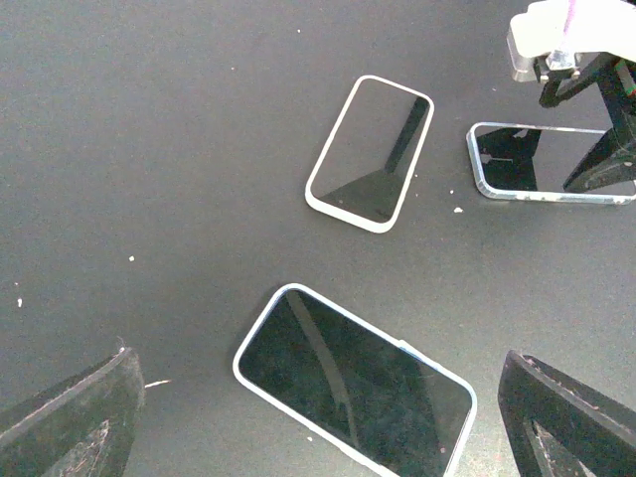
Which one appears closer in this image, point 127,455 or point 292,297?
point 127,455

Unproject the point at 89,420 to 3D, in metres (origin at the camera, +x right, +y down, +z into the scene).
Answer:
(-0.044, 0.035, 0.074)

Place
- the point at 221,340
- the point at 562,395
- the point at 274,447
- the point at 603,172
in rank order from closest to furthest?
the point at 562,395 → the point at 274,447 → the point at 221,340 → the point at 603,172

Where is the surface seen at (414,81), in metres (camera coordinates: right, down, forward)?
(0.094, -0.157, 0.382)

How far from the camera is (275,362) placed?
0.253m

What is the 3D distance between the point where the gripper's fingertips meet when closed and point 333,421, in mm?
166

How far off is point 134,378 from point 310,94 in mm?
319

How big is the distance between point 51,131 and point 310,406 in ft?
0.979

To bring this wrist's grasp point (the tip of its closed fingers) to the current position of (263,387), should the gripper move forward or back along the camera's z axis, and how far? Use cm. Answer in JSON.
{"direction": "forward", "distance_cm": 15.0}

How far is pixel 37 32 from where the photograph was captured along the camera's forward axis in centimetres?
36.0

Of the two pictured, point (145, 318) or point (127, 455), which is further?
point (145, 318)

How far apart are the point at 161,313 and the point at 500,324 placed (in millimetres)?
244

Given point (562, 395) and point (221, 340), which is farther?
point (221, 340)

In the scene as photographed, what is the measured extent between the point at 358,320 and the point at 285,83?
230mm

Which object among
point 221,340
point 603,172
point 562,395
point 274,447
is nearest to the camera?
point 562,395

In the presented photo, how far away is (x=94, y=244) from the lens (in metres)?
0.282

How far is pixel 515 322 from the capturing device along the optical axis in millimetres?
290

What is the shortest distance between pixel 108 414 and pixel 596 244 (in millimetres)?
372

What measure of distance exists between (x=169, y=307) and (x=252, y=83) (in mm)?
216

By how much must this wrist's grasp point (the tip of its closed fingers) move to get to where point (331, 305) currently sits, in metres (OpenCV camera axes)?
(0.008, 0.011, 0.174)

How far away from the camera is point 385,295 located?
28.9 cm

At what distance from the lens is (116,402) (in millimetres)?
83

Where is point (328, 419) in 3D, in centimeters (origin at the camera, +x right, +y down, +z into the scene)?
(0.6, 11.1, 24.2)

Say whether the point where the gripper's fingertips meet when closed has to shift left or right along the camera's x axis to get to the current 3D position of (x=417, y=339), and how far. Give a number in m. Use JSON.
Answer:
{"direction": "right", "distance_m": 0.070}

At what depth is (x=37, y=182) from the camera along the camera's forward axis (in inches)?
11.71

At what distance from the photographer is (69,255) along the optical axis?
277 mm

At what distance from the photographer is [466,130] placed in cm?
36.3
